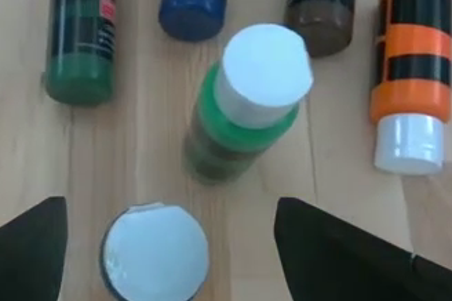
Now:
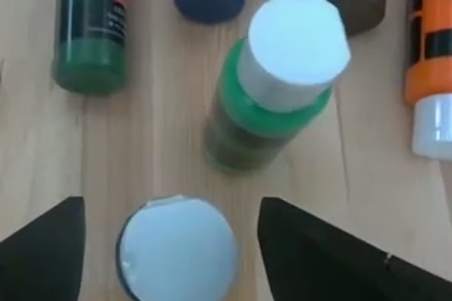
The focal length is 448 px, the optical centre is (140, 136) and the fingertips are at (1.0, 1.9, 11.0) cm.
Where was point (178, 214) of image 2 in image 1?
[158, 219]
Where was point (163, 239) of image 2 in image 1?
[144, 242]
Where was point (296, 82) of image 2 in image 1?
[265, 103]
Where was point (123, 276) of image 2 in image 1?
[106, 275]
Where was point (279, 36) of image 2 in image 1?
[250, 62]
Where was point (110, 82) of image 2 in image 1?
[98, 94]
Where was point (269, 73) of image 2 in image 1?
[241, 95]
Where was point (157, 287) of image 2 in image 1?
[139, 286]
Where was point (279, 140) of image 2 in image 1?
[250, 153]
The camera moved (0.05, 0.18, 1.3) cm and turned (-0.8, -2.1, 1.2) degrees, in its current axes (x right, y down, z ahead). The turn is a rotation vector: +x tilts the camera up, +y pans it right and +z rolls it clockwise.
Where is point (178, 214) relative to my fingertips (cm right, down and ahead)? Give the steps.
In image 1: (158, 219)
Lens distortion: small
Without the rotation = (158, 219) rotated by (0.8, 2.1, -1.2) degrees = (176, 212)
Parallax in x = 176 - 178 = -2 px, too small to triangulate
Depth by eye ≈ 10.4 cm
Right of the camera = (x - centre x) · depth / focal length = (178 - 140) · 10.4 / 448 = 0.9 cm
Down from the camera = (y - centre y) · depth / focal length = (214 - 136) · 10.4 / 448 = 1.8 cm
From the fingertips = (right, down, depth) - fingertips = (0.9, 1.8, 10.4) - (1.0, 1.9, 11.0) = (-0.1, -0.1, -0.6) cm
Between the fingers? yes
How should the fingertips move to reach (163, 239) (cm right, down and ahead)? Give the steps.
In image 1: (144, 242)
Lens distortion: small
Without the rotation = (144, 242) rotated by (0.8, 2.1, -1.2) degrees = (163, 235)
Parallax in y = 235 - 239 = -4 px, too small to triangulate
Depth by eye ≈ 10.2 cm
Right of the camera = (x - centre x) · depth / focal length = (163 - 140) · 10.2 / 448 = 0.5 cm
Down from the camera = (y - centre y) · depth / focal length = (239 - 136) · 10.2 / 448 = 2.3 cm
From the fingertips = (right, down, depth) - fingertips = (0.5, 2.3, 10.2) - (1.0, 1.9, 11.0) = (-0.5, 0.4, -0.8) cm
Between the fingers? yes
